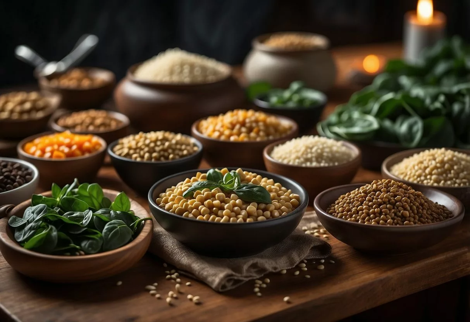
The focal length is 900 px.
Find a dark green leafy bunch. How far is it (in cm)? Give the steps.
Pixel: (77, 221)
Edges: (9, 224), (149, 218)
Apparent size = √((149 - 9)² + (224 - 218)²) = 140 px
True size ≈ 14.9 cm
Distance from the camera = focal length × true size / apparent size = 900 × 14.9 / 140 = 95.8 cm
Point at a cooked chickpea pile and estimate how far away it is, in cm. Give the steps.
Pixel: (228, 202)
Edges: (156, 200), (300, 200)
Apparent size = 300 - 156 = 144 px
True size ≈ 15.7 cm
Distance from the camera = focal length × true size / apparent size = 900 × 15.7 / 144 = 98.1 cm
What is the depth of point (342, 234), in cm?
98.3
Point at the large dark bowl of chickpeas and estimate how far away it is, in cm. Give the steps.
Pixel: (228, 213)
Edges: (150, 209), (303, 214)
Apparent size = √((303 - 150)² + (214 - 209)²) = 153 px
True size ≈ 16.5 cm
Distance from the camera = focal length × true size / apparent size = 900 × 16.5 / 153 = 97.1 cm
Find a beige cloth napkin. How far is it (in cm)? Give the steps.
Pixel: (240, 266)
Edges: (148, 250), (330, 250)
Apparent size = 330 - 148 = 182 px
True size ≈ 19.8 cm
Distance from the camera = focal length × true size / apparent size = 900 × 19.8 / 182 = 97.9 cm
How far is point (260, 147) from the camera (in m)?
1.204
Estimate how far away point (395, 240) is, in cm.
96.1
